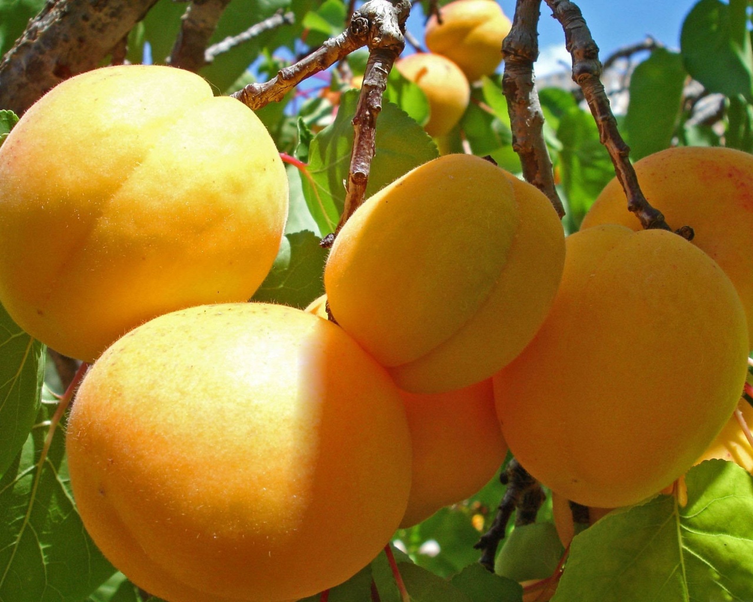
[request] Jaw opening for the apricot seen at (625, 367) (cm)?
[reply] ~5.1 centimetres
[request] How long would a straight line from the ripe apricot seen at (446, 271) to the apricot seen at (625, 367) be (cm)?
[reply] ~3.6 centimetres
[request] For my lab report, what is the width of the ripe apricot seen at (446, 271) (cm)?
[reply] ~4.2 centimetres
[request] How far is the ripe apricot seen at (446, 271) from where the picture was taken (cm)?
[reply] ~18.8 centimetres
